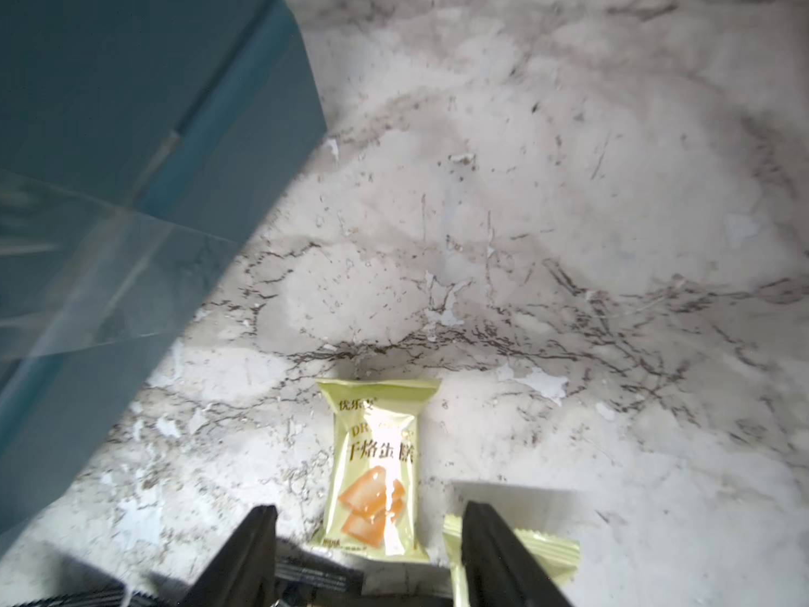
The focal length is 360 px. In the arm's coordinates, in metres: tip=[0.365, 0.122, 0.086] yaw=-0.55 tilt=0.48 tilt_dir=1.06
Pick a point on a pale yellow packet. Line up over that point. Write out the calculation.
Pale yellow packet: pixel (371, 508)
Spot straight below the gripper: (366, 452)
Error right in the picture ≈ 0.002 m
Error up in the picture ≈ -0.025 m
Picture right, in the arm's axes = (cos(yaw), sin(yaw)) = (cos(-0.55), sin(-0.55)) = (0.853, -0.523)
Picture up, in the arm's axes = (-sin(yaw), cos(yaw)) = (0.523, 0.853)
Move = error right · picture right + error up · picture up = 0.002 · (0.853, -0.523) + (-0.025) · (0.523, 0.853) = (-0.011, -0.022) m
Target = tip + move = (0.365, 0.122) + (-0.011, -0.022) = (0.354, 0.100) m
Length of the move = √((-0.011)² + (-0.022)²) = 0.025 m
Already lined up (within 0.02 m)? 0.025 ≥ 0.02, so no
